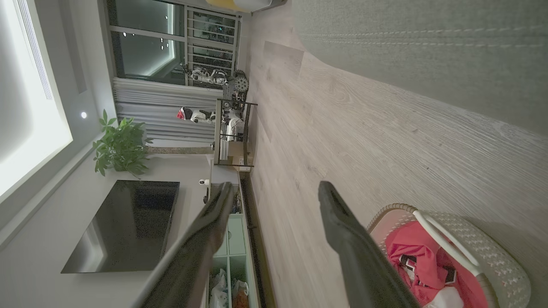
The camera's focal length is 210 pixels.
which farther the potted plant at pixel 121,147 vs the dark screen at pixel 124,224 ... The potted plant.
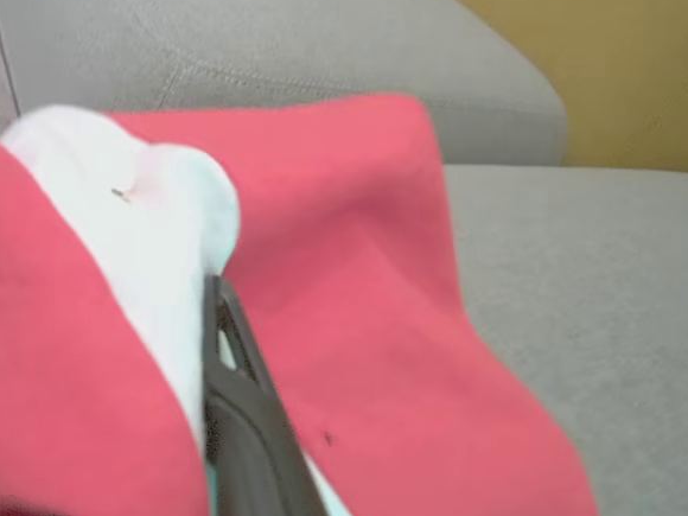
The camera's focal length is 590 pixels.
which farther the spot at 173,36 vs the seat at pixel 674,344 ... The spot at 173,36.
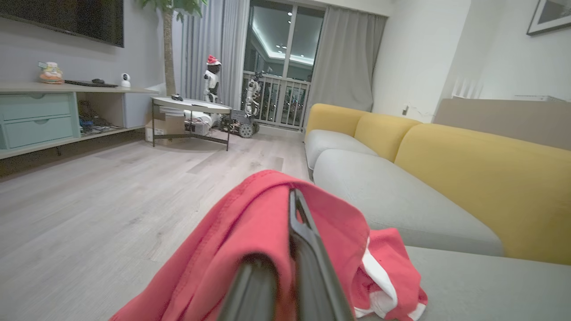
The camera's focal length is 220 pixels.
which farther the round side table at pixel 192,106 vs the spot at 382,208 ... The round side table at pixel 192,106.
